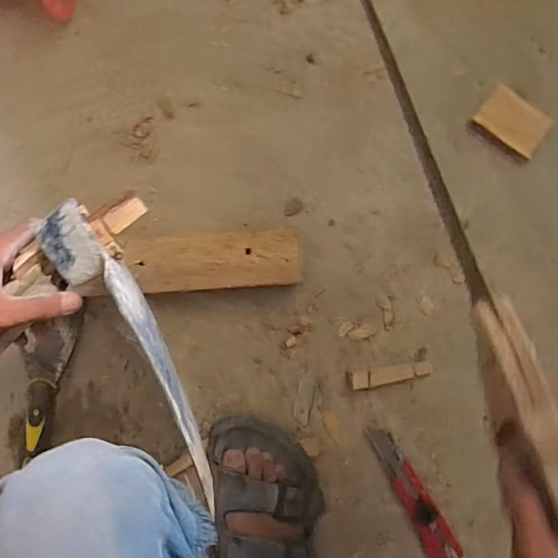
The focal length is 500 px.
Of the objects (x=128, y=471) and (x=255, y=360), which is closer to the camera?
(x=128, y=471)

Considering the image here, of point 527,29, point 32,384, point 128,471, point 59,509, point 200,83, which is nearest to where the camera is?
point 59,509

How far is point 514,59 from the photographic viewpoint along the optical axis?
0.621 m

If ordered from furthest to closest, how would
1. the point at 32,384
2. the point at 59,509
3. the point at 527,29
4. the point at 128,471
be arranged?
the point at 527,29 > the point at 32,384 > the point at 128,471 > the point at 59,509

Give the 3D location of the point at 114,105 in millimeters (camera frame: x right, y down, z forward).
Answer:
(-184, -190, 541)

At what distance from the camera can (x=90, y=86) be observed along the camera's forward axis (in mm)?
538

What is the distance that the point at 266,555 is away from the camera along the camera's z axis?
48.3 centimetres

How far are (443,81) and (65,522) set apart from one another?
0.579 metres

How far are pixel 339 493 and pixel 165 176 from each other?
410mm

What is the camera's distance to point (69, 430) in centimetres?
51.0

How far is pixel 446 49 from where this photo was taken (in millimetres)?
615

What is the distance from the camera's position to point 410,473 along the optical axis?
58.0 cm

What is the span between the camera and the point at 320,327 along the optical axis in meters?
0.571

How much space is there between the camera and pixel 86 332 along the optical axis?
0.524 metres

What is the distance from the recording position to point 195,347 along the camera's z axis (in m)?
0.541

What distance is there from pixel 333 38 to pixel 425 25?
10.4 cm

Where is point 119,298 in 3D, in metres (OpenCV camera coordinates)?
(-0.112, 0.014, 0.334)

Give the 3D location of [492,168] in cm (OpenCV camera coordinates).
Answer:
(22.2, -11.6, 59.8)

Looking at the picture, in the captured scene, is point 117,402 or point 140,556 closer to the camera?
point 140,556

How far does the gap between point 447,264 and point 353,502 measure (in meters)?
0.288

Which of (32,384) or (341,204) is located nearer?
(32,384)

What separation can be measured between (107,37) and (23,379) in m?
0.387

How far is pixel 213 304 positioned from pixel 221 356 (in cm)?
5.9
